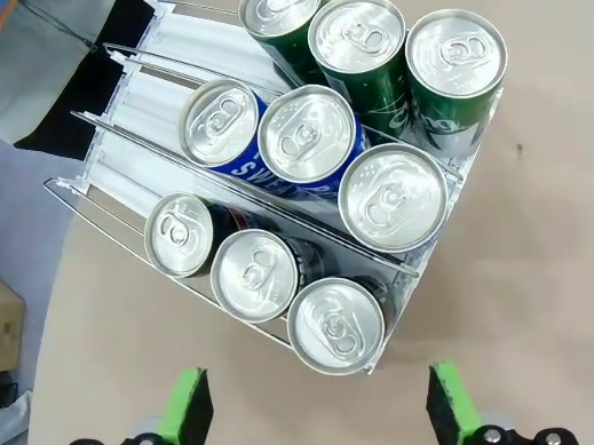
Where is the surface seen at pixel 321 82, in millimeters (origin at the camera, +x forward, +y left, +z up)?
(267, -15, 94)

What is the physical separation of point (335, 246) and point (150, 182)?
0.20 metres

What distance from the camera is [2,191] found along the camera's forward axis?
1815 mm

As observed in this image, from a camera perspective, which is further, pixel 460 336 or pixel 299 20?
pixel 460 336

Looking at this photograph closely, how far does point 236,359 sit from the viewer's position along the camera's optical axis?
36.0cm

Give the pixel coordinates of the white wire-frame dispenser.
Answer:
(125, 149)

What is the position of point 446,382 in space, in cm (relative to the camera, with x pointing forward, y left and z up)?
(12.0, -4.8, -5.2)

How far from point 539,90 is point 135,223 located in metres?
0.40

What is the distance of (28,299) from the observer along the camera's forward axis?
1.67 meters

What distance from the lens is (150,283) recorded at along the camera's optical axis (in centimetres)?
39.5

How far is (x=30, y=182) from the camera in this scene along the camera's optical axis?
1.73 metres

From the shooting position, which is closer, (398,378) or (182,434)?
(182,434)

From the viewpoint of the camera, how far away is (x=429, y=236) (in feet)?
0.59

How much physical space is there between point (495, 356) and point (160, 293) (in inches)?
12.30

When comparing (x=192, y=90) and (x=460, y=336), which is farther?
(x=192, y=90)

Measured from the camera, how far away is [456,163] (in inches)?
11.84

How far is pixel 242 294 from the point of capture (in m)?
0.23

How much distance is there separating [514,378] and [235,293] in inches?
9.17
